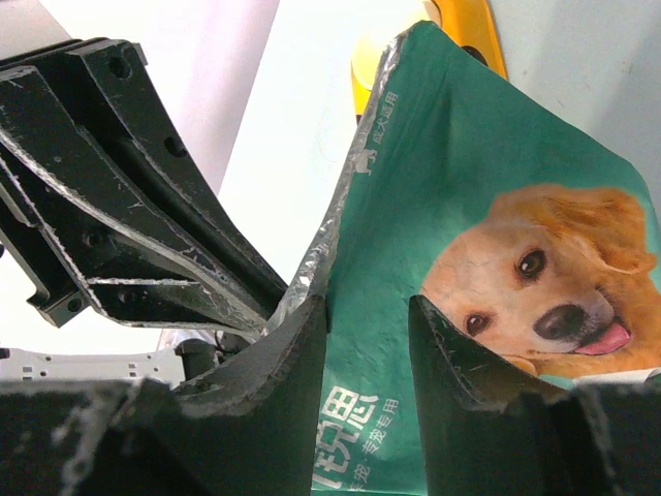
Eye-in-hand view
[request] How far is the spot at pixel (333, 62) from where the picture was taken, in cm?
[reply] I'd estimate 69.5 centimetres.
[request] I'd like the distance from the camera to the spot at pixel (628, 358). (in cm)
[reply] Roughly 18.7 centimetres.
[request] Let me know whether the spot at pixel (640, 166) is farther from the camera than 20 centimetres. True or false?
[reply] True
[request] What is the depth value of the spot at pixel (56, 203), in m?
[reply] Roughly 0.165 metres.
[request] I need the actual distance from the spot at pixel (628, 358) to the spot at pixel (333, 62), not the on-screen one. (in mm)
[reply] That's roughly 625 millimetres.
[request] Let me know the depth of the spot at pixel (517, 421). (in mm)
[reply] Its depth is about 42 millimetres.
